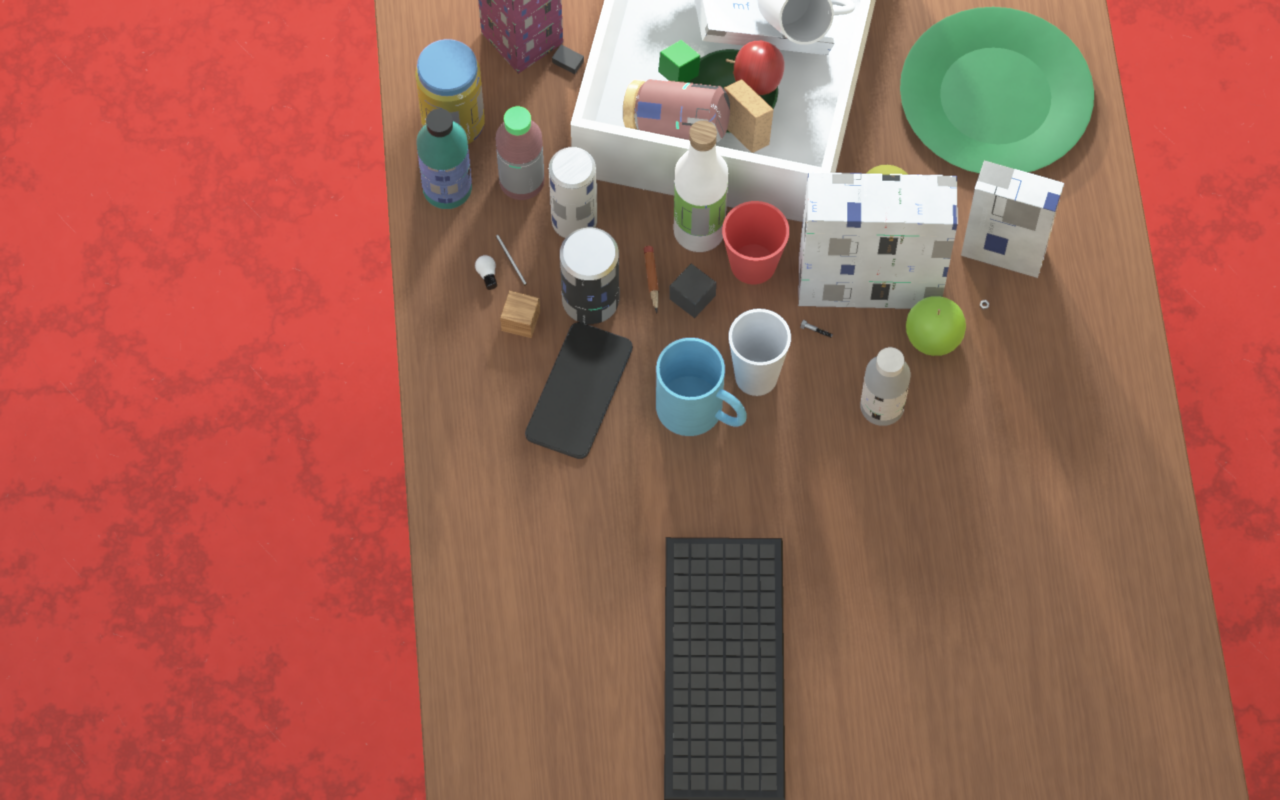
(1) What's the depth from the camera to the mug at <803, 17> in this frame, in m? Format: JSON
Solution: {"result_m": 3.61}
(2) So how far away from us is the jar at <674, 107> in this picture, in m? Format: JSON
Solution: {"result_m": 3.52}
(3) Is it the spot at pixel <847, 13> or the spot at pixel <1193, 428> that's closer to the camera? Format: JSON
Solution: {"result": "spot at pixel <847, 13>"}
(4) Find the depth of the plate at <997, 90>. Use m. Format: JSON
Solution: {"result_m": 3.65}
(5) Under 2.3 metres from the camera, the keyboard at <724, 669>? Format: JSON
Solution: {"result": false}
